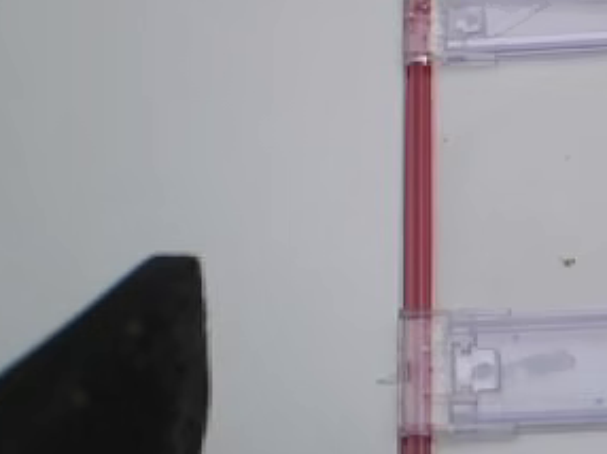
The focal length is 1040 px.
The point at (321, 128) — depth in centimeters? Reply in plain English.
The depth at the point at (321, 128) is 38.9 cm.
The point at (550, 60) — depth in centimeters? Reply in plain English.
The depth at the point at (550, 60) is 38.2 cm.
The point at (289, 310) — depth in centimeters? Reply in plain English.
The depth at the point at (289, 310) is 35.9 cm.
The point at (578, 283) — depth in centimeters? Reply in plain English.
The depth at the point at (578, 283) is 34.3 cm.
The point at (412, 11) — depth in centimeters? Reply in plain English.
The depth at the point at (412, 11) is 40.4 cm.
